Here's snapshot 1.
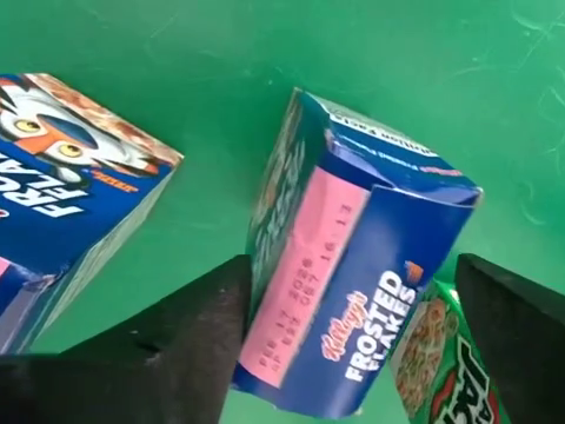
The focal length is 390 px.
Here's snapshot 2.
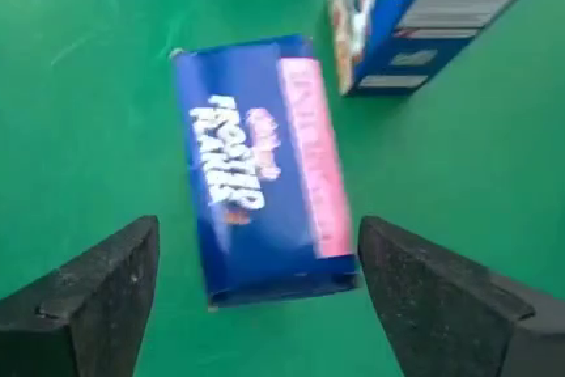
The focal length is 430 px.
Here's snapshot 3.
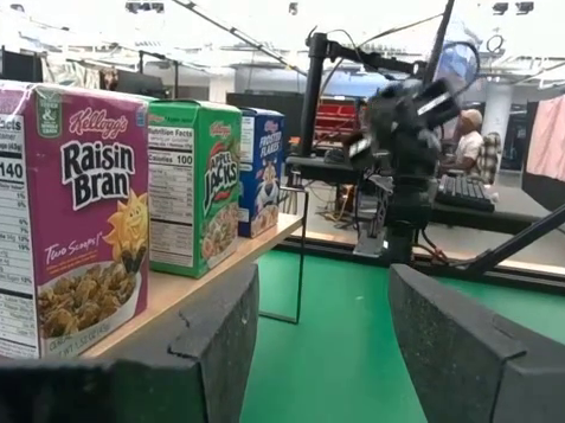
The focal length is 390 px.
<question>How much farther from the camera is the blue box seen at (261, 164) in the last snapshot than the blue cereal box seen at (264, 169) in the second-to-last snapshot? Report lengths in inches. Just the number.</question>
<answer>10.3</answer>
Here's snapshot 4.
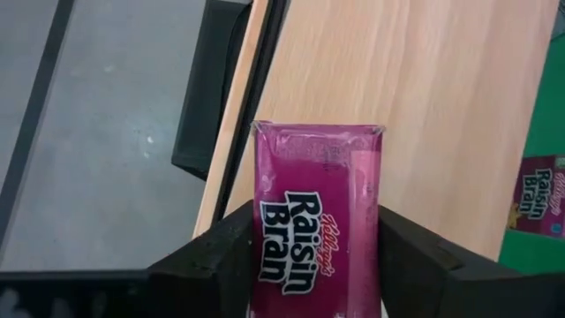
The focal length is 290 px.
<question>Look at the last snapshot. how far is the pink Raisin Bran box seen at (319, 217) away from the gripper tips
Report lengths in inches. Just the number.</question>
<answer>1.0</answer>
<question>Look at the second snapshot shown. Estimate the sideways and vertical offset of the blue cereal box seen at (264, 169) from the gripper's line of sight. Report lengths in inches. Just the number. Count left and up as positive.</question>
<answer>(0.0, 0.6)</answer>
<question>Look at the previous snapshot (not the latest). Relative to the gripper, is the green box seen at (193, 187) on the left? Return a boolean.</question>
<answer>true</answer>
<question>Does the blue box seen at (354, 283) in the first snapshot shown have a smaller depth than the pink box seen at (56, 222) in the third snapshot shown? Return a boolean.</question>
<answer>true</answer>
